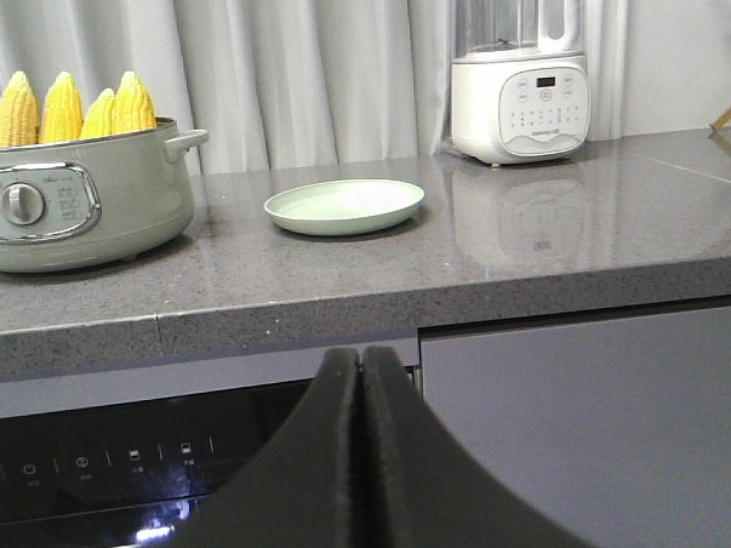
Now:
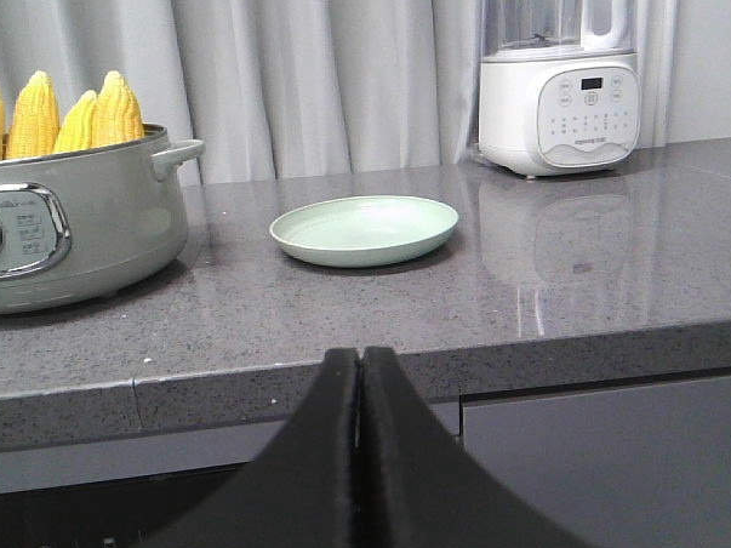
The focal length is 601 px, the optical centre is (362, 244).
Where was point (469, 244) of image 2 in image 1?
[433, 217]
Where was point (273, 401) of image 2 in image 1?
[267, 332]
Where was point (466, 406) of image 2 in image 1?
[424, 341]
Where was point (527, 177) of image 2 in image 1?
[492, 165]
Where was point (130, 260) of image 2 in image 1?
[148, 228]
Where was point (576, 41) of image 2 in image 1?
[534, 45]
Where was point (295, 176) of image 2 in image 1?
[286, 167]
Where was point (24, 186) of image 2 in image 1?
[63, 164]
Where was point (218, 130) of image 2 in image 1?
[217, 124]
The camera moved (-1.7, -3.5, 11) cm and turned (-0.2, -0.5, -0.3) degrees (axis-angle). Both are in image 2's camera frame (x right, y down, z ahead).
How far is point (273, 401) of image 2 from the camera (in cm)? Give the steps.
In image 1: (267, 332)
Lens distortion: small
With the camera's turn undone = (267, 332) rotated by (0.2, 0.5, 0.3) degrees = (272, 329)
Disparity in y = 329 - 401 = -72 px
Pixels from centre = 329 - 244 = 85 px
Depth = (focal length × move down - pixels from centre × move ahead) / disparity = (601 × (-3.5) - 85 × 11) / (-72) = (-2103.5 - 935) / (-72) = -3038.5 / (-72) = 42.2 cm
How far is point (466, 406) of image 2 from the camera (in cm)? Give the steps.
In image 1: (424, 341)
Lens distortion: small
With the camera's turn undone = (424, 341) rotated by (0.2, 0.5, 0.3) degrees = (429, 339)
Disparity in y = 339 - 406 = -67 px
Pixels from centre = 339 - 244 = 95 px
Depth = (focal length × move down - pixels from centre × move ahead) / disparity = (601 × (-3.5) - 95 × 11) / (-67) = (-2103.5 - 1045) / (-67) = -3148.5 / (-67) = 47.0 cm
